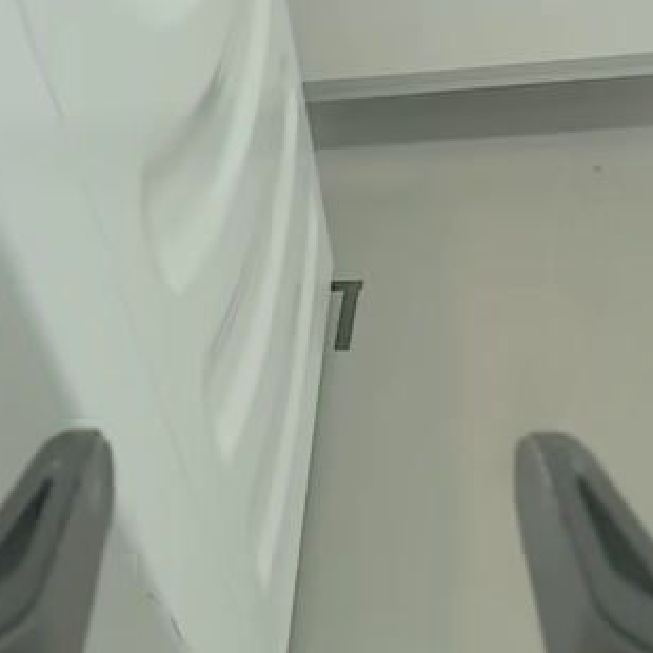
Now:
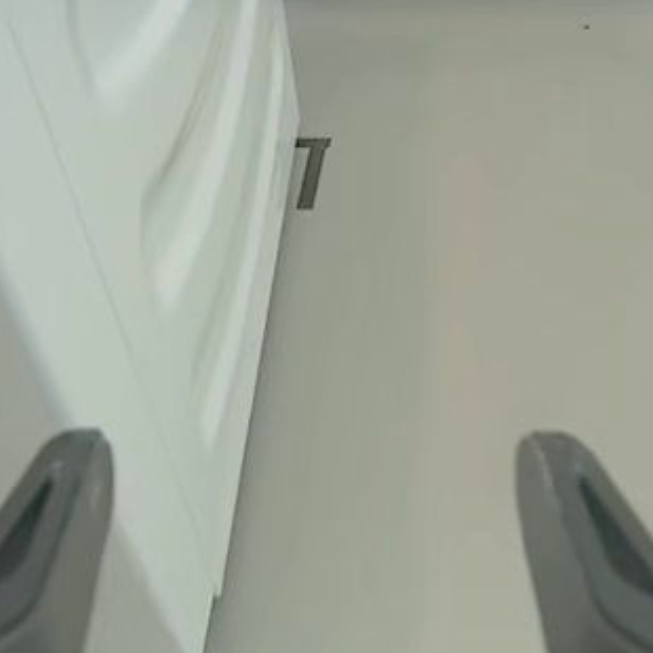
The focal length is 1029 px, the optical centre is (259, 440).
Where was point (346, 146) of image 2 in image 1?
[377, 288]
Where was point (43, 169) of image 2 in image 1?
[125, 354]
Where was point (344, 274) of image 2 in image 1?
[381, 410]
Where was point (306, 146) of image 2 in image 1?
[340, 289]
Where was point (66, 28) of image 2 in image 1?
[141, 228]
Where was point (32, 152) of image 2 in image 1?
[117, 340]
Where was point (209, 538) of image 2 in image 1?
out of view
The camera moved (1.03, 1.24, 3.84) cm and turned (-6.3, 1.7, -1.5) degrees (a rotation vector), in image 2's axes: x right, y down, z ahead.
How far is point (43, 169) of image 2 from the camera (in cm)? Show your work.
In image 1: (125, 354)
Lens distortion: small
Corrected for the turn = (125, 354) rotated by (6.3, -1.7, 1.5) degrees = (95, 234)
Disparity in y = 234 − 169 = 65 px
Pixels from centre = 234 − 440 = -206 px
Depth = (focal length × move down − pixels from centre × move ahead) / disparity = (1029 × 1.24 − (-206) × 3.84) / 65 = (1275.96 − (-791.04)) / 65 = 2067 / 65 = 31.8 cm
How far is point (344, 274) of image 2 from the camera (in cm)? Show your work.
In image 1: (381, 410)
Lens distortion: small
Corrected for the turn = (381, 410) rotated by (6.3, -1.7, 1.5) degrees = (353, 299)
Disparity in y = 299 − 274 = 25 px
Pixels from centre = 299 − 440 = -141 px
Depth = (focal length × move down − pixels from centre × move ahead) / disparity = (1029 × 1.24 − (-141) × 3.84) / 25 = (1275.96 − (-541.44)) / 25 = 1817.4 / 25 = 72.7 cm
